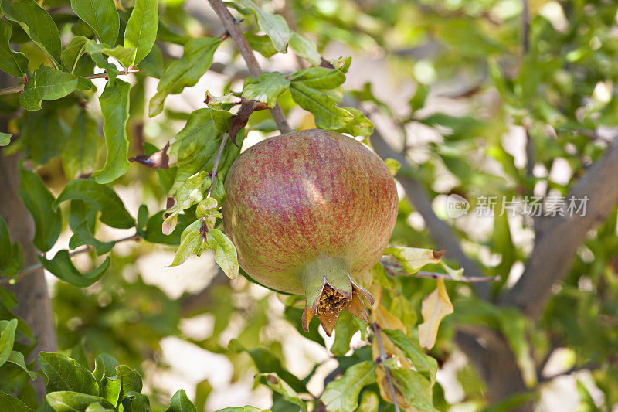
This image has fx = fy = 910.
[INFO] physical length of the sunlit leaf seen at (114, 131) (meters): 0.051
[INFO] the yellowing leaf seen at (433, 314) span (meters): 0.040
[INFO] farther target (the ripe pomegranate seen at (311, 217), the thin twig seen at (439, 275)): thin twig
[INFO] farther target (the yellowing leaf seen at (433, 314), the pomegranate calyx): yellowing leaf
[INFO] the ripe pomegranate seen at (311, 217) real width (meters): 0.098
